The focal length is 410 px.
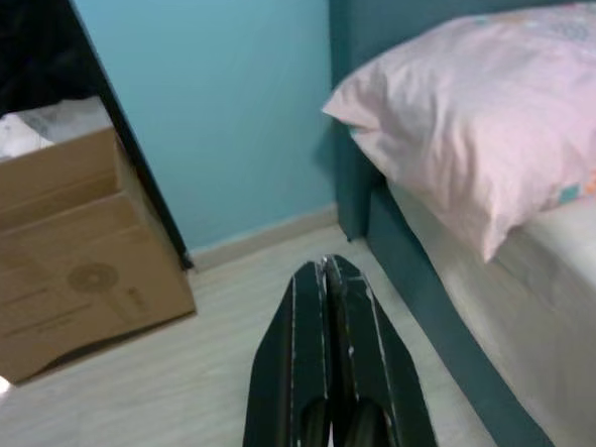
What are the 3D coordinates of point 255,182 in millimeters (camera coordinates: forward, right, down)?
(937, -96, -93)

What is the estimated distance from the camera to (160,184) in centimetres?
86.0

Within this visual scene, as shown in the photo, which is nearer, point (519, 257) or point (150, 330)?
point (519, 257)

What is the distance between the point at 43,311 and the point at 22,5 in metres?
0.609

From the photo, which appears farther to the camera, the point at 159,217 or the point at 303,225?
the point at 303,225

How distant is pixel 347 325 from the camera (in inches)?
2.95

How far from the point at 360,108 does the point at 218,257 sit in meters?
0.530

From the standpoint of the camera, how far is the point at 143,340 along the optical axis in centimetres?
93.4

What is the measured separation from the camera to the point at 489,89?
0.558 metres

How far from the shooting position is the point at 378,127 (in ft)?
2.307

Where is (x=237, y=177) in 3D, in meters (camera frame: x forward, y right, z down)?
(0.908, -0.133, -0.102)

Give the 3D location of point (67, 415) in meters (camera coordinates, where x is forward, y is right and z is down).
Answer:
(0.844, -0.477, 0.395)

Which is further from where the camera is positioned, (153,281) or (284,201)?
(284,201)

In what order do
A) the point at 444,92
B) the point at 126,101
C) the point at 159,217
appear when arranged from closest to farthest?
the point at 444,92, the point at 126,101, the point at 159,217

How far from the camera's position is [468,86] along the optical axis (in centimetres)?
57.2

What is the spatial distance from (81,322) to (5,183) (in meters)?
0.310

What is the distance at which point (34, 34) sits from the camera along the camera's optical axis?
0.875 m

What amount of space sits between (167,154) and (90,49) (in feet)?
0.752

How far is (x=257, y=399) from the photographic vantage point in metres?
0.068

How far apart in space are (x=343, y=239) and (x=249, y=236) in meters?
0.242

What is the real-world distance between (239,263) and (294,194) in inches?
8.98

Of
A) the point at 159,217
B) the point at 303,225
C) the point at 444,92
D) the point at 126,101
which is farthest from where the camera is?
the point at 303,225

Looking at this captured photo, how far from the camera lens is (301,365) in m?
0.070
